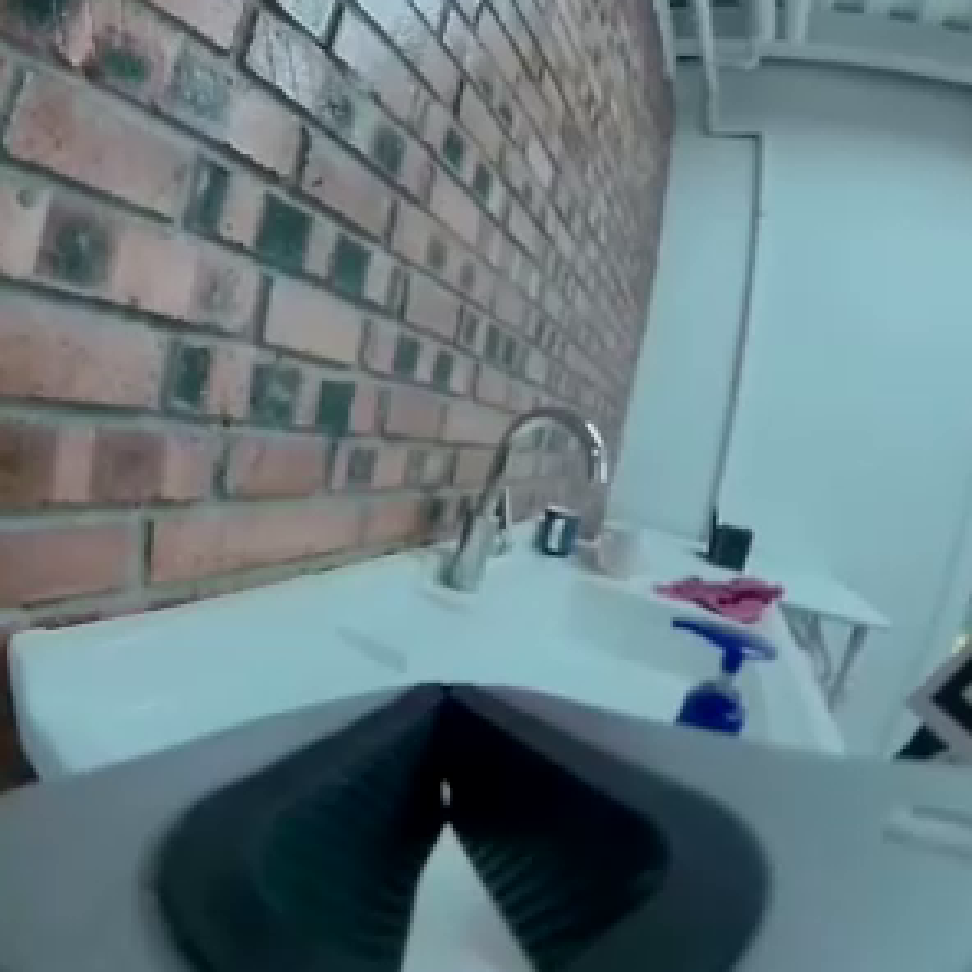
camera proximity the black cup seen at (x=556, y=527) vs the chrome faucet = the chrome faucet
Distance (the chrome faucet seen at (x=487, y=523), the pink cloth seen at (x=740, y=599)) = 0.534 m
